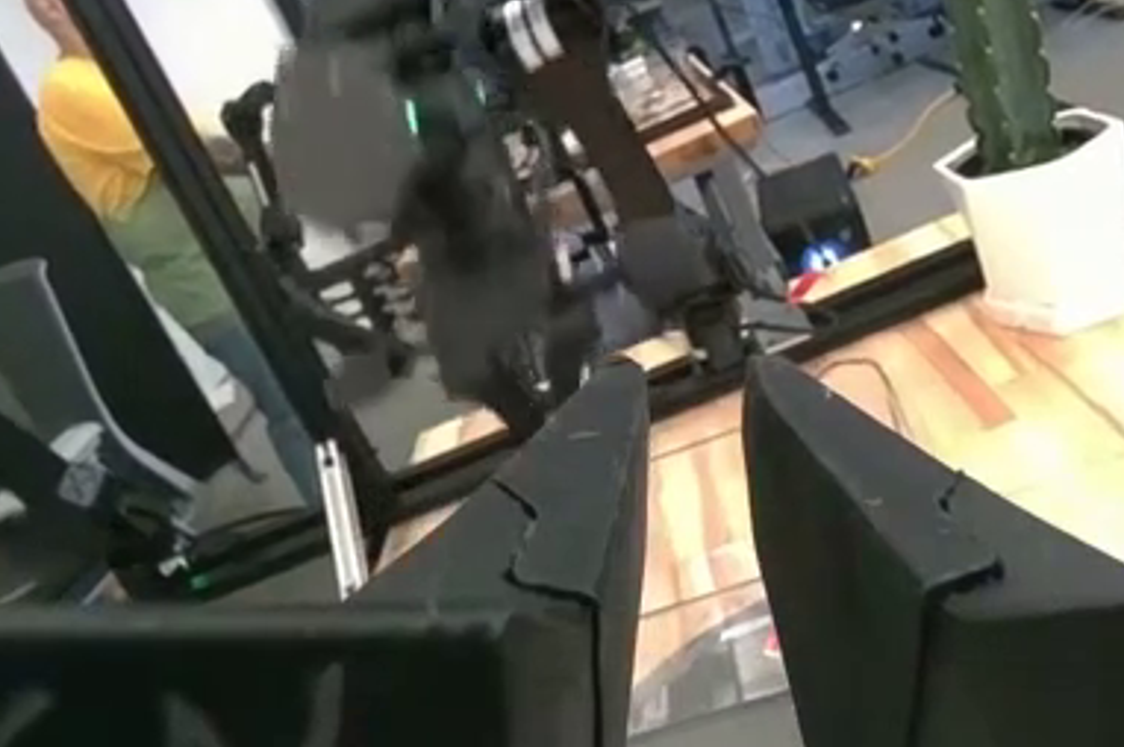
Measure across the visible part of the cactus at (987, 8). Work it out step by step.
True size: about 5.5 cm
Opposite edges: (952, 16), (1029, 0)
Apparent size = sqrt((1029 - 952)^2 + (16 - 0)^2) = 79 px
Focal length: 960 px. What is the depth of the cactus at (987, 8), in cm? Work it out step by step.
Depth = focal length * true size / apparent size = 960 * 5.5 / 79 = 66.8 cm
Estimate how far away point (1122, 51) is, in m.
3.76
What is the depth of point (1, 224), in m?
3.00
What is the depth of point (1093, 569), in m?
0.06
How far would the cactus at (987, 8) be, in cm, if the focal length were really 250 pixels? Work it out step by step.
Depth = focal length * true size / apparent size = 250 * 5.5 / 79 = 17.4 cm
